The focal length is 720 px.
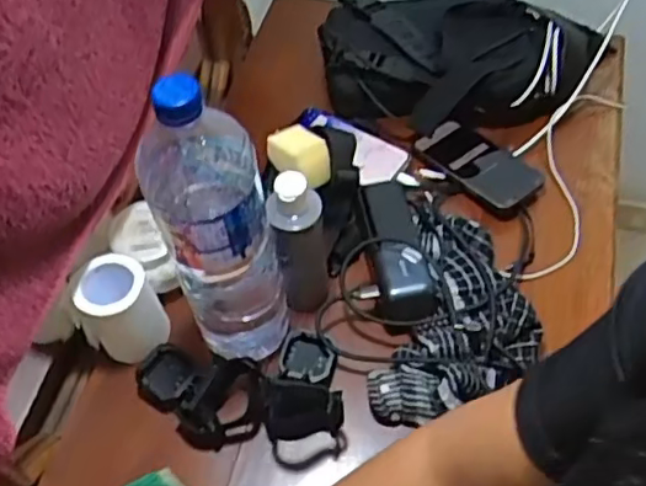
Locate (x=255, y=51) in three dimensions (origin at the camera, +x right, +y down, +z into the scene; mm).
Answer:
(-92, -261, 975)

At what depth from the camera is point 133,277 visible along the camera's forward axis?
2.162 feet

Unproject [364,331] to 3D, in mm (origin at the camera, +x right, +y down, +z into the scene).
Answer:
(41, 87, 704)

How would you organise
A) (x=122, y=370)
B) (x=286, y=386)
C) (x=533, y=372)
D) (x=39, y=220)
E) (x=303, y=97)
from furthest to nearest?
(x=303, y=97) > (x=122, y=370) > (x=286, y=386) > (x=39, y=220) > (x=533, y=372)

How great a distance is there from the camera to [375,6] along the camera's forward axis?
0.882 m

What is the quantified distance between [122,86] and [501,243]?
422 millimetres

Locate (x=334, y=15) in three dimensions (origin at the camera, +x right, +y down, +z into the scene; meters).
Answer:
(0.014, -0.281, 0.887)

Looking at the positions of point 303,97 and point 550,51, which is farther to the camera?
point 303,97

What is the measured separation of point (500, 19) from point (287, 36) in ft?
0.975

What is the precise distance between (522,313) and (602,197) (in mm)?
204

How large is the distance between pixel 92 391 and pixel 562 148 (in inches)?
22.84

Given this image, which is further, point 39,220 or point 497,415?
point 39,220

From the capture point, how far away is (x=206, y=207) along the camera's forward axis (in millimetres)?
595

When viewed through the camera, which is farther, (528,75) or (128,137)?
(528,75)

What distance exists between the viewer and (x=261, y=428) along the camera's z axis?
65.6 centimetres

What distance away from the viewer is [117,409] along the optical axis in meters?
0.707

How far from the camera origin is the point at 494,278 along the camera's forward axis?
2.305ft

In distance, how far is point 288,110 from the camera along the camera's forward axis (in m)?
1.000

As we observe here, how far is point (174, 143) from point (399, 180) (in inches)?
12.48

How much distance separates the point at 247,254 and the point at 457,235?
0.814 ft

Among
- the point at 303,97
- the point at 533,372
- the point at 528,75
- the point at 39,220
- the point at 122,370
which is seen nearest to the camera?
the point at 533,372

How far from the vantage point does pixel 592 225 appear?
757mm

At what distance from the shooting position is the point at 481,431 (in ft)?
1.377
